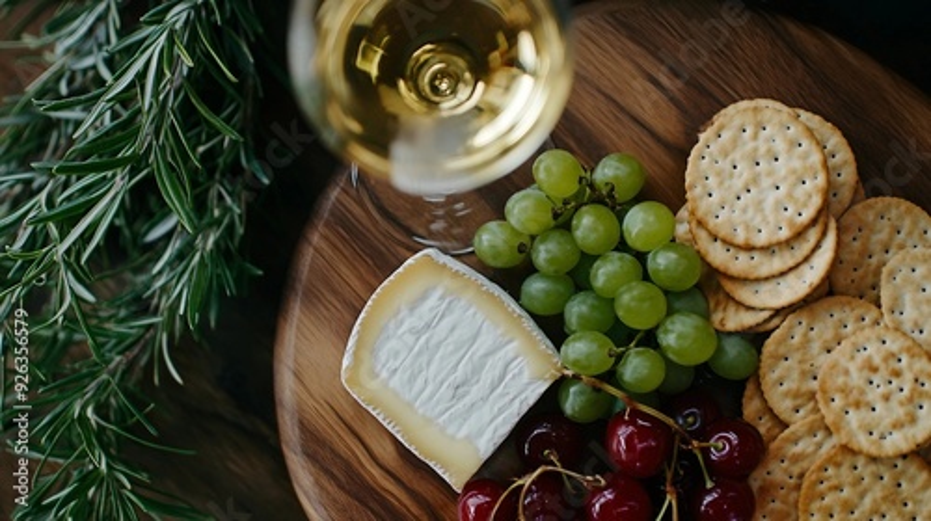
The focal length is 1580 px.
Side to side, the width of the wedge of brie cheese is about 0.069 meters.
The depth of the cracker with salt specks @ (756, 177) is 0.568 meters.
The estimated width of the cracker with salt specks @ (756, 177) is 0.051 meters.
Measured from the camera, the wedge of brie cheese is 0.573 meters away.
